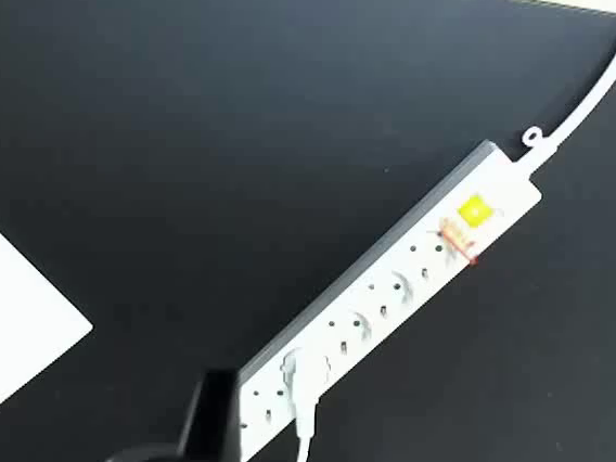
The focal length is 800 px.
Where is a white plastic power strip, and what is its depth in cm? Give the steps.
Location: (485, 194)
Opposite edges: (346, 270), (397, 326)
Size in the image = √((397 − 346)² + (326 − 270)²) = 76 px
Actual size ≈ 5.7 cm
Distance from the camera = focal length × actual size / size in the image = 800 × 5.7 / 76 = 60.0 cm
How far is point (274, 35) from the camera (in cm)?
54.5
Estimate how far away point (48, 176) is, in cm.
58.2
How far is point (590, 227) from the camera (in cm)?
60.3
